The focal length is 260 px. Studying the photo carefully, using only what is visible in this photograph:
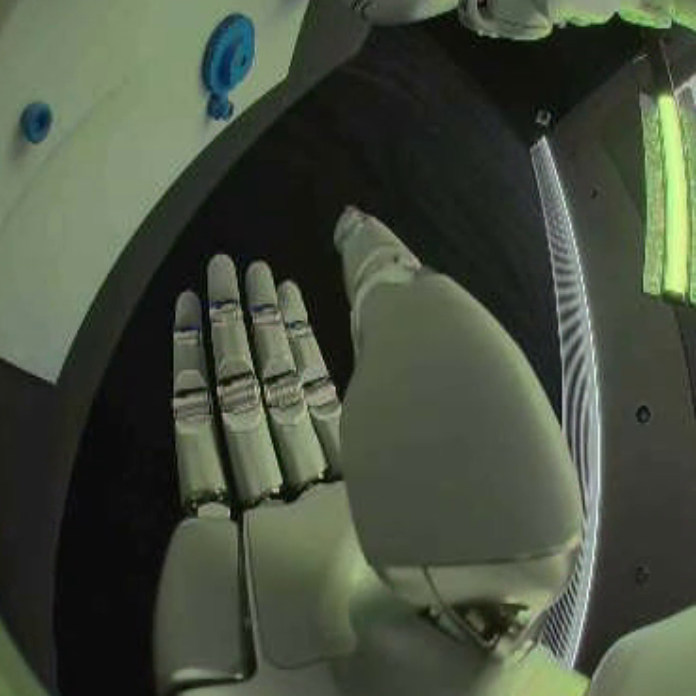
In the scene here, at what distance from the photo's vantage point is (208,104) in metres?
0.176

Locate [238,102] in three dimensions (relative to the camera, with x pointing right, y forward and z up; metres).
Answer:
(-0.129, 0.221, 0.218)

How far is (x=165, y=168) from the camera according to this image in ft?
0.563

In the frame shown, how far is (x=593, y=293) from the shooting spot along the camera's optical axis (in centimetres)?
98.2

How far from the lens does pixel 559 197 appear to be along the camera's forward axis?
1369 millimetres

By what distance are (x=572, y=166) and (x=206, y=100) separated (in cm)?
240.3

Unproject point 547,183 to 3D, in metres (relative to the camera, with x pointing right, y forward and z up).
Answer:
(1.638, 1.505, 1.080)

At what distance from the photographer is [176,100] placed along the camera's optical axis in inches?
5.38

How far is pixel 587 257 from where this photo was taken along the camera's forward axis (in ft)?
3.476

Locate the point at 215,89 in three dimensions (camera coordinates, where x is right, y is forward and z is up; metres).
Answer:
(-0.119, 0.159, 0.175)

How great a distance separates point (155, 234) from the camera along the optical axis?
0.726 ft

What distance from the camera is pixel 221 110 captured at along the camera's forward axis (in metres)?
0.181

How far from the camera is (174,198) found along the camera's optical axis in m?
0.226
